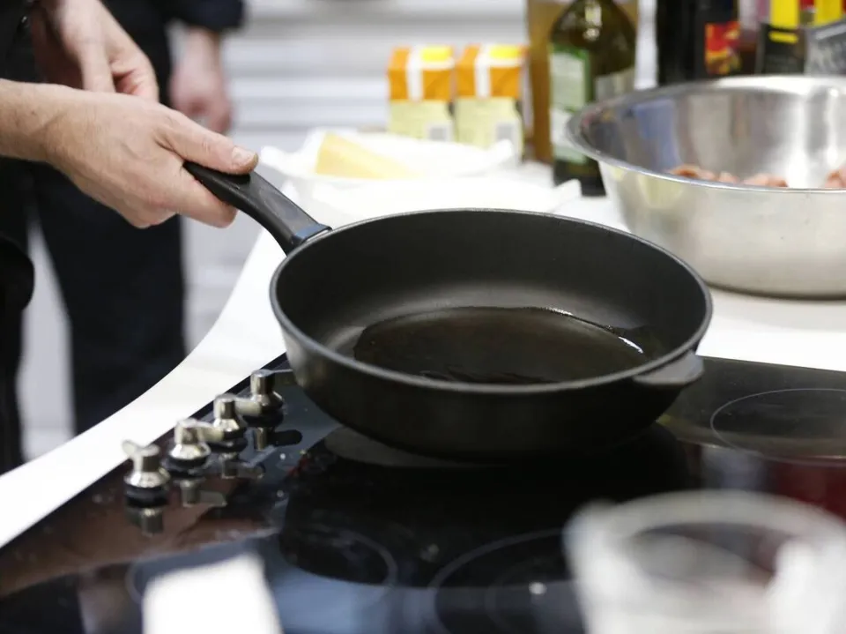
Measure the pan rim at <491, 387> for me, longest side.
Around 241 millimetres.
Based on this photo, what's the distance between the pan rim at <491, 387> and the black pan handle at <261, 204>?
Around 266 millimetres.
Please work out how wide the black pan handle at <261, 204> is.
Around 25 millimetres.
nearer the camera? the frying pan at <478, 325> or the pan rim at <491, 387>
The pan rim.
